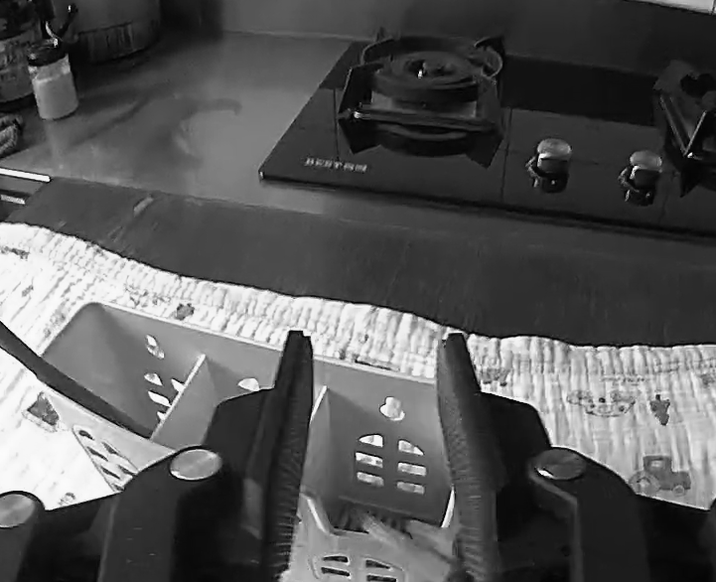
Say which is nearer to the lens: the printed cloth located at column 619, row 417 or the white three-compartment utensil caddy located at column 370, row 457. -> the white three-compartment utensil caddy
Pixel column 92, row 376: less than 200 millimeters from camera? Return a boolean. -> false
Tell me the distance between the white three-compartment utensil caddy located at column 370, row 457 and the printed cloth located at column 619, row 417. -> 201 millimeters
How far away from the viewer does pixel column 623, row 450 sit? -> 374 millimeters
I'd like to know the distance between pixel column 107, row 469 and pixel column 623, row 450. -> 314 millimeters
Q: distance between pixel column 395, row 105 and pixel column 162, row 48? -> 492 millimeters
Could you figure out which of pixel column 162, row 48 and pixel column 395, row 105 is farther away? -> pixel column 162, row 48
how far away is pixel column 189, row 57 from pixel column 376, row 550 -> 897 millimeters
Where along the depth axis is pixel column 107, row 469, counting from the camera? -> 289 millimeters
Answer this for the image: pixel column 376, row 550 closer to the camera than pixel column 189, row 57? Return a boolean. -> true
